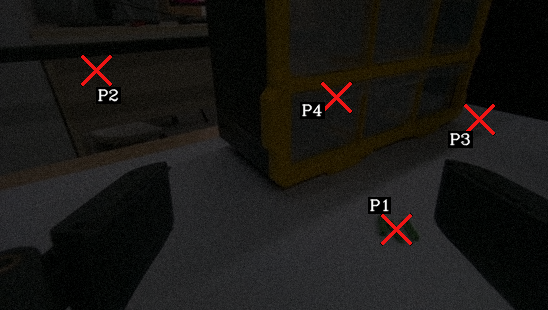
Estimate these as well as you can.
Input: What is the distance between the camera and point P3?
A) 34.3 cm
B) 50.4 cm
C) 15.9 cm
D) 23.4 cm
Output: B)
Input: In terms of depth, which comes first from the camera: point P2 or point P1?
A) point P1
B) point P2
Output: A)
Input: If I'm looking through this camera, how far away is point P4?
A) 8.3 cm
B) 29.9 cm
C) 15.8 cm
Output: B)
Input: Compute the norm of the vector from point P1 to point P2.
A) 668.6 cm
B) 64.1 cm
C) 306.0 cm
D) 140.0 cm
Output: D)
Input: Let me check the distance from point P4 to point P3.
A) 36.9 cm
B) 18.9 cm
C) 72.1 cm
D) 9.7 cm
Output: A)
